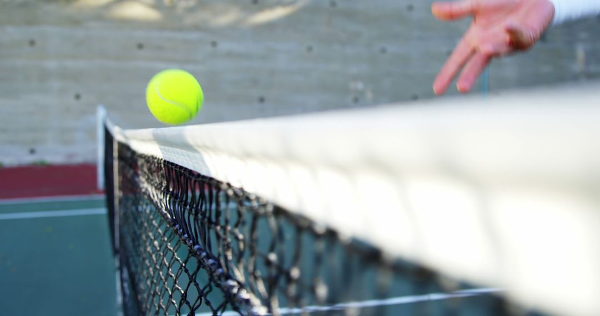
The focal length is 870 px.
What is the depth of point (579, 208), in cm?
40.0
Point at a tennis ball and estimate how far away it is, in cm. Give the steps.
Position in the image: (174, 96)
Edges: (145, 88), (201, 104)
Span in the image = √((201 - 145)² + (104 - 88)²) = 58 px
Actual span ≈ 6.7 cm
Distance = focal length · actual span / span in the image = 870 · 6.7 / 58 = 100.5 cm
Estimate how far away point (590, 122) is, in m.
0.396
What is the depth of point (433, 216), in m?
0.421
